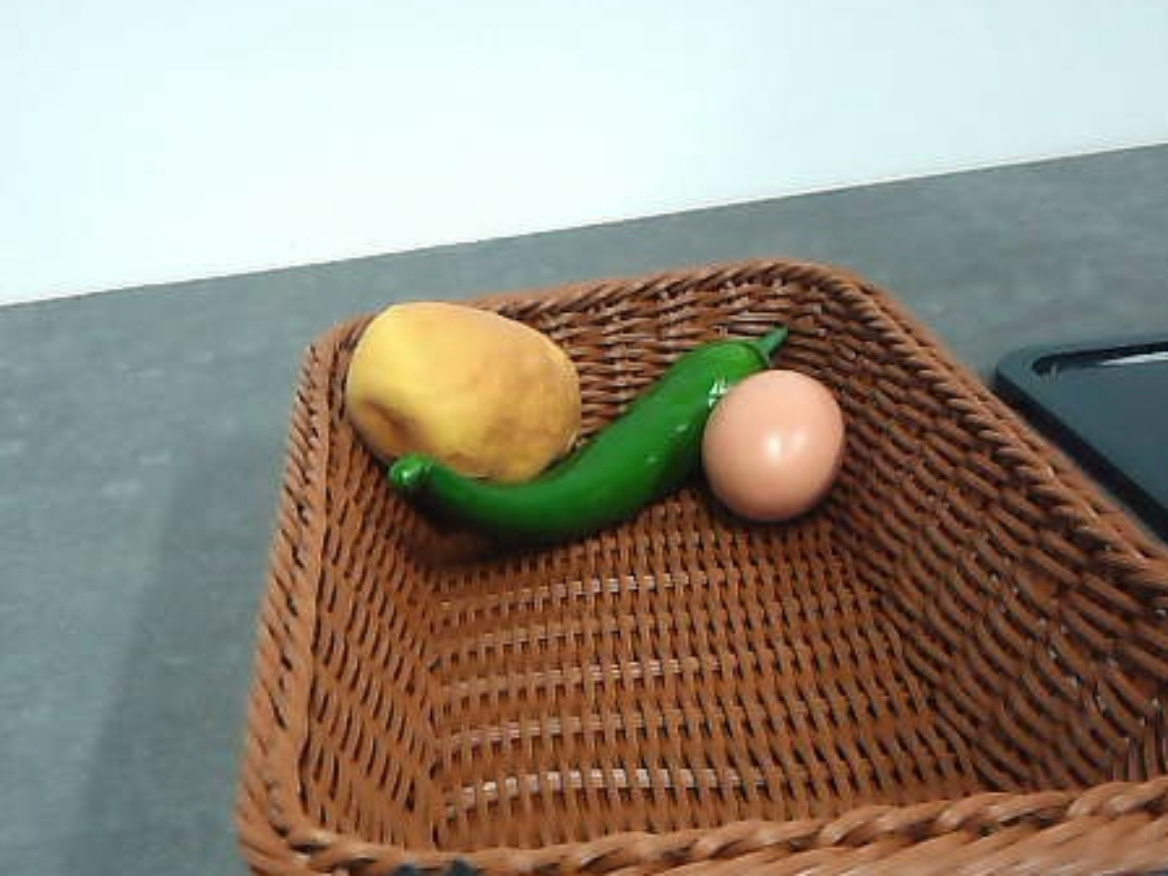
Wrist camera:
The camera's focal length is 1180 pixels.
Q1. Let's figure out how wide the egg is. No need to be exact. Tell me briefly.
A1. roughly 4 centimeters

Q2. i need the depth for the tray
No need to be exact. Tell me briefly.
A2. Approximately 42 centimeters.

